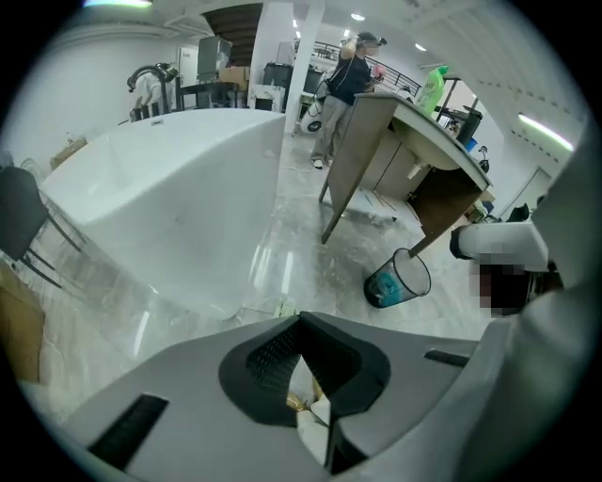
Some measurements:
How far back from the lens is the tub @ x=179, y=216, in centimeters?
approx. 14.1 cm

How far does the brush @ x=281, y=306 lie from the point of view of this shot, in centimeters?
approx. 52.5 cm

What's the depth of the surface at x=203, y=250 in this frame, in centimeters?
approx. 21.8 cm

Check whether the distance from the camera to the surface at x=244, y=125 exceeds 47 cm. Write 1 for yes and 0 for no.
0

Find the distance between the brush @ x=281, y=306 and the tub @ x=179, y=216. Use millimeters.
approx. 484 mm

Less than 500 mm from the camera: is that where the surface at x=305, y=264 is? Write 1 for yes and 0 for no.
0

